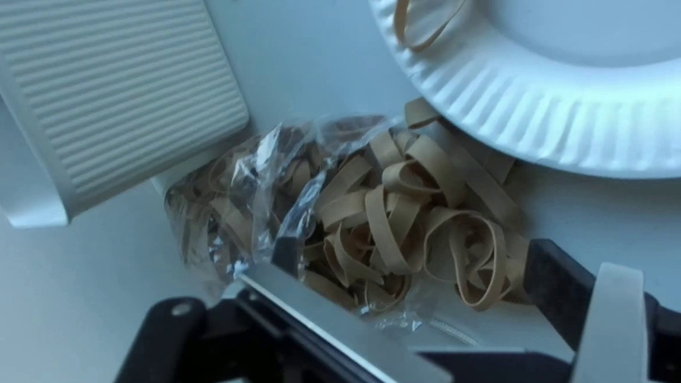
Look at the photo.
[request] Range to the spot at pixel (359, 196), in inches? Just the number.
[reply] 10.5
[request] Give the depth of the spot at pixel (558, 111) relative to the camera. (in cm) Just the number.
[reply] 19.1
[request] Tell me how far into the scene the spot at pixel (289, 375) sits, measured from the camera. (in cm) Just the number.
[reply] 9.6
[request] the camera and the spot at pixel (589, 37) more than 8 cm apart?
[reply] Yes.
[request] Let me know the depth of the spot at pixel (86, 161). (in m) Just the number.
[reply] 0.272
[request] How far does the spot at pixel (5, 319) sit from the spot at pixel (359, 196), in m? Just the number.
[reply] 0.505
